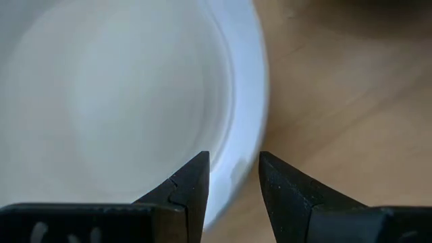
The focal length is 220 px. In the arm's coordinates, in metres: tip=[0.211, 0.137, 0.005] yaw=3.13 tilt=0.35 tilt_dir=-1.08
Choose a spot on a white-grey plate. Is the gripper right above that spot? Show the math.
White-grey plate: at (102, 101)
Spot straight below the gripper: (239, 156)
Offset right in the picture ≈ -0.086 m
Offset up in the picture ≈ 0.033 m
Picture right, in the arm's axes = (cos(yaw), sin(yaw)) = (cos(3.13), sin(3.13)) = (-1.000, 0.012)
Picture up, in the arm's axes = (-sin(yaw), cos(yaw)) = (-0.012, -1.000)
Move = offset right × picture right + offset up × picture up = -0.086 × (-1.000, 0.012) + 0.033 × (-0.012, -1.000) = (0.086, -0.034) m
New position = tip + move = (0.211, 0.137) + (0.086, -0.034) = (0.297, 0.103) m
Distance to move = √(0.086² + (-0.034)²) = 0.092 m
Lined up (within 0.02 m)? 0.092 ≥ 0.02, so no
